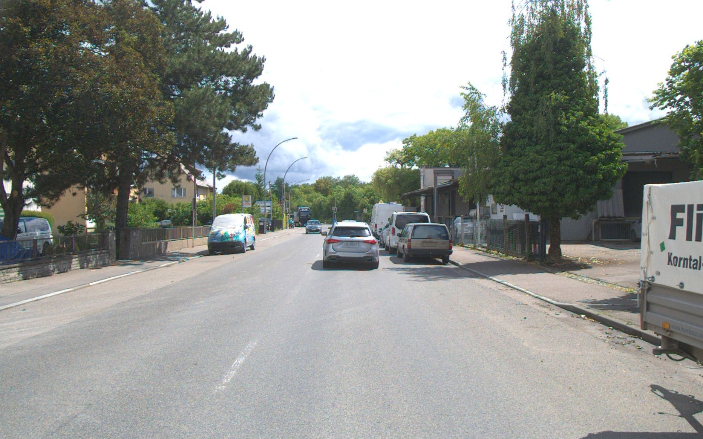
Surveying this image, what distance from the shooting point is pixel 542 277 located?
1627 centimetres

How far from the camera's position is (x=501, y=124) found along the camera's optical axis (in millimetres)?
20721

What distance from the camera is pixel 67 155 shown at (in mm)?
21598

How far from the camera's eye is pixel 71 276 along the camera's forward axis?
57.9 ft

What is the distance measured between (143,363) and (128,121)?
13811 millimetres

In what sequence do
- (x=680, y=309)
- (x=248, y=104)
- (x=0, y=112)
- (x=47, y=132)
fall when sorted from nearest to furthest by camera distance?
(x=680, y=309) < (x=0, y=112) < (x=47, y=132) < (x=248, y=104)

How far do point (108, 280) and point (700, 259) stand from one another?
15.6 m

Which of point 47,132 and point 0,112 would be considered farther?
point 47,132

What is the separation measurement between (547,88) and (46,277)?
16328mm

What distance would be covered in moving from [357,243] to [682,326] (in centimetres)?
1444

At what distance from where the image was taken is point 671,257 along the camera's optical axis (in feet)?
14.5

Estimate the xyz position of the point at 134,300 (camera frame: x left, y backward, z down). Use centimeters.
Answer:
(429, -1207, 152)

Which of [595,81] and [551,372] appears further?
[595,81]

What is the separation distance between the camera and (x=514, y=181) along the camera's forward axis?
19327 mm

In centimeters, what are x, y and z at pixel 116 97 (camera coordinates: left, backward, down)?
(663, -1724, -330)

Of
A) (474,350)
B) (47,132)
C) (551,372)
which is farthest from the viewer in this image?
(47,132)

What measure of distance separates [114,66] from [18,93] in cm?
430

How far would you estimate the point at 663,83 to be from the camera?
41.4 feet

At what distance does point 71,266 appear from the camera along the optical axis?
19088 mm

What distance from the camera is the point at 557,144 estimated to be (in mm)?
19093

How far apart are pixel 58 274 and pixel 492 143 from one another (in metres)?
14.1

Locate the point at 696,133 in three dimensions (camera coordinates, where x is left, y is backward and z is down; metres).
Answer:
(-6.79, -11.92, -1.62)

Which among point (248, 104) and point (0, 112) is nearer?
point (0, 112)
